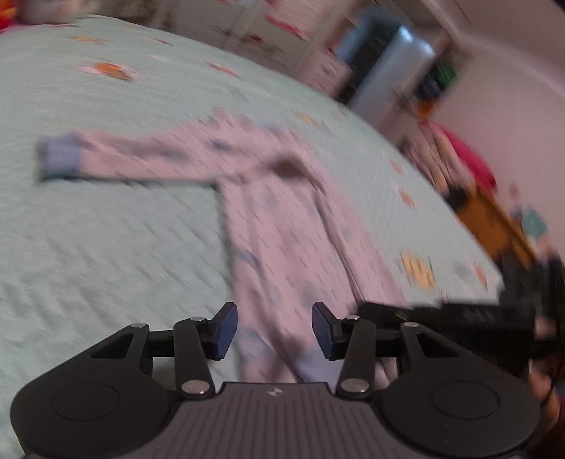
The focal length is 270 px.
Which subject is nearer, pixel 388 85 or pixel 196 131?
pixel 196 131

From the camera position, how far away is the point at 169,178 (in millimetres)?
240

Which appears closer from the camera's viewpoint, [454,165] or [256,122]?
[256,122]

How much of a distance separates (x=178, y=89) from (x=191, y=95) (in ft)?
0.109

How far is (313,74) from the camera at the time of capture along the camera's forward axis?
225.8 cm

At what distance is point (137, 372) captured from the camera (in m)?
0.058

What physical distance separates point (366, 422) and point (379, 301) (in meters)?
0.227

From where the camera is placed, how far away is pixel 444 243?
62.1 centimetres

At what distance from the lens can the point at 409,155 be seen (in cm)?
183.5

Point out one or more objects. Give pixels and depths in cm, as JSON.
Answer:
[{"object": "white baby sleepsuit", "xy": [290, 228], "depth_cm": 26.9}, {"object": "mint quilt", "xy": [97, 250], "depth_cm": 14.7}, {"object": "blue cuff", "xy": [59, 156], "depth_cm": 16.2}]

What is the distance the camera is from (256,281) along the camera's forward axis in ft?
0.637

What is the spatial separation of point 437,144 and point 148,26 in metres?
2.447

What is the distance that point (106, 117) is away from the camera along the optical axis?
0.259m

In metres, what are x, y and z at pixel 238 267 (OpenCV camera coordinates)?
(-0.032, 0.028, 0.196)

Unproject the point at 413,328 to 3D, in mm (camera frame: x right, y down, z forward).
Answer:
(48, 35, 85)

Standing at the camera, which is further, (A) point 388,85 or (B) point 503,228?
(A) point 388,85

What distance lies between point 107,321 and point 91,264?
4.0 centimetres

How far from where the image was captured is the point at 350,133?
97.9 cm
